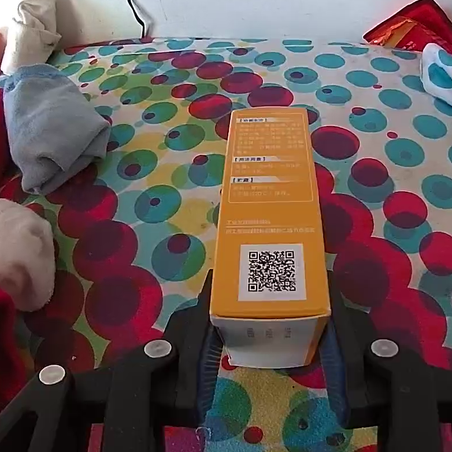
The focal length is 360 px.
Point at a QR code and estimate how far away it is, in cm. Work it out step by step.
Position in the image: (269, 269)
Edges: (240, 271), (303, 271)
Apparent size = 303 - 240 = 63 px
Real size ≈ 1.7 cm
Distance = focal length * real size / apparent size = 360 * 1.7 / 63 = 9.7 cm
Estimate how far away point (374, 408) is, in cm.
6.5
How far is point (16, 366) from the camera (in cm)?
9.7
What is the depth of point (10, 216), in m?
0.125
